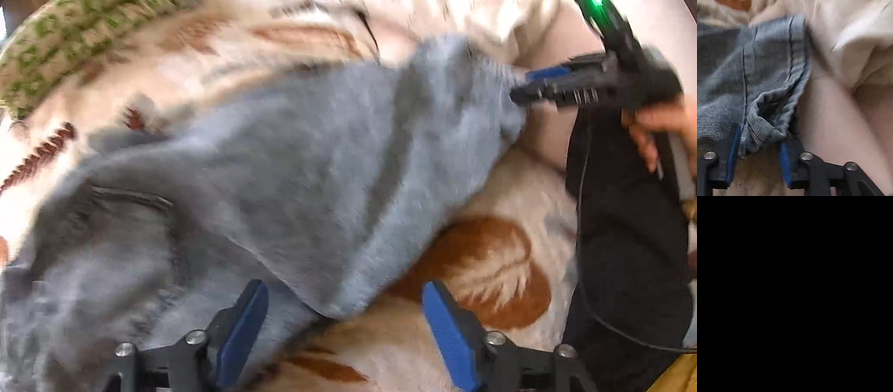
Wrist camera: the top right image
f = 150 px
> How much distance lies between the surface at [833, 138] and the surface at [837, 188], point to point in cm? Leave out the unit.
5.7
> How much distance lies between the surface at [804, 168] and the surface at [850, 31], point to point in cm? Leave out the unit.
9.5
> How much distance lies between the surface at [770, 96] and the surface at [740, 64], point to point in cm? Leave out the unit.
5.2
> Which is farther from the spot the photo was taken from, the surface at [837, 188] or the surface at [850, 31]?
surface at [850, 31]
